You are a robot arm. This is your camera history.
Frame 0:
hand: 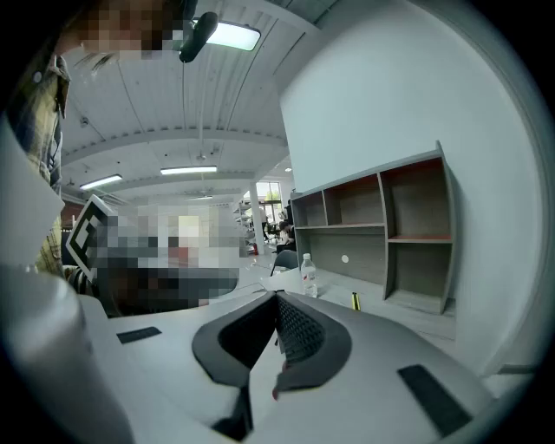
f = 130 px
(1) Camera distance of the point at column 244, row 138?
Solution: Roughly 2.25 m
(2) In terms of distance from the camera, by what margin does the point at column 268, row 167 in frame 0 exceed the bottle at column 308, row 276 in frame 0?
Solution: Roughly 2.96 m
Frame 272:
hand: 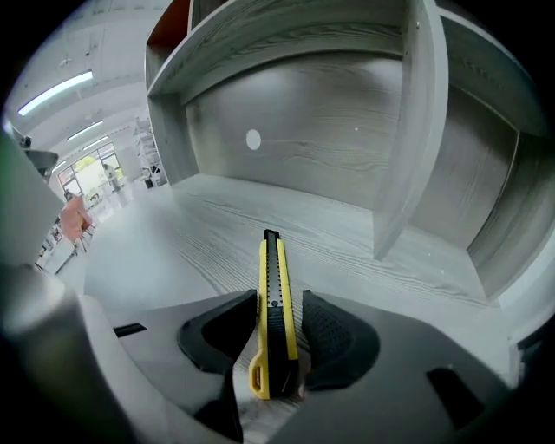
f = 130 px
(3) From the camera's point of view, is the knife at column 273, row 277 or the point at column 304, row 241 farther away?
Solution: The point at column 304, row 241
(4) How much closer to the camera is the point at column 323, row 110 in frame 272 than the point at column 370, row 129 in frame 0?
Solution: 0.32 m
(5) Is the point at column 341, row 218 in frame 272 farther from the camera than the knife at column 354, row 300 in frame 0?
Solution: Nope
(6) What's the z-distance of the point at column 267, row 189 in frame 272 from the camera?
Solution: Roughly 0.31 m
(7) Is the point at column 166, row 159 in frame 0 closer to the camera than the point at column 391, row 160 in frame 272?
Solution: Nope
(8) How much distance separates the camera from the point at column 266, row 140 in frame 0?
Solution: Roughly 2.50 m
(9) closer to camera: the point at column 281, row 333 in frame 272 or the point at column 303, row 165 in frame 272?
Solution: The point at column 281, row 333 in frame 272
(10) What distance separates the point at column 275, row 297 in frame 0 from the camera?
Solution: Roughly 0.10 m
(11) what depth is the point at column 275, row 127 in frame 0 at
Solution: Roughly 2.23 m
